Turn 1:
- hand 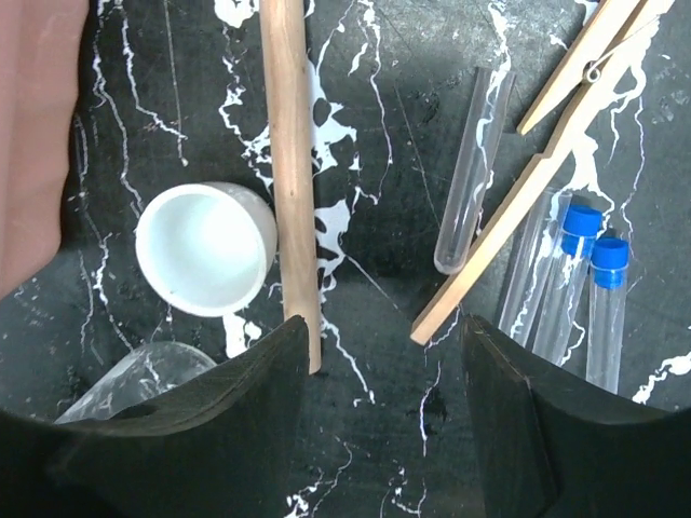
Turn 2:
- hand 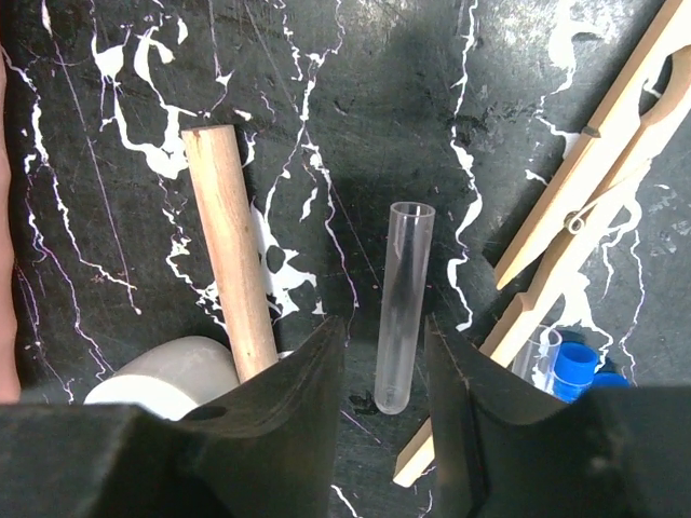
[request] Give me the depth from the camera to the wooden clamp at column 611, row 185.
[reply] 117 mm
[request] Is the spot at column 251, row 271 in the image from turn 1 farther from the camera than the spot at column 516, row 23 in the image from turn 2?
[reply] Yes
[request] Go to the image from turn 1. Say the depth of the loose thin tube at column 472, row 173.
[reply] 172 mm
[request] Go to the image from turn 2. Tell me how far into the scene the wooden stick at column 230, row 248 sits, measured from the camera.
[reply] 144 mm
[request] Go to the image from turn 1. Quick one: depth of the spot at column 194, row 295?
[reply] 169 mm
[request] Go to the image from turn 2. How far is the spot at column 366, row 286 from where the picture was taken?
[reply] 156 mm
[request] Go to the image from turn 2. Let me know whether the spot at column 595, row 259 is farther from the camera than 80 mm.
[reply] Yes
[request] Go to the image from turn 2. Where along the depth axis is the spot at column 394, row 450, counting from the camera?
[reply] 183 mm
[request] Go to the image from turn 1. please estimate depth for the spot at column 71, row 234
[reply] 210 mm
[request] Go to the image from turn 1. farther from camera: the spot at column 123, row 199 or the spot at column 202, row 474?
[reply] The spot at column 123, row 199
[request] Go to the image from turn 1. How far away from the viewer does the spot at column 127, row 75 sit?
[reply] 181 mm
